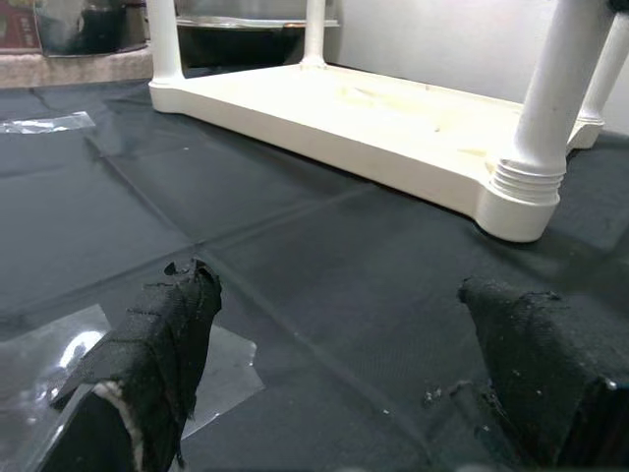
Input: Which is farther out, the point at 574,262 or the point at 46,84?
Output: the point at 46,84
Input: Is the point at 582,307 or the point at 393,457 the nearer one?
Output: the point at 393,457
Input: Would you say the point at 405,456 lies more than 0.31m from where the camera is? Yes or no?
Output: no
Input: What's the camera's distance to the point at 468,298 in m?
Output: roughly 0.102m
Input: i need the depth for the point at 208,169
Use m.
Output: roughly 0.335m
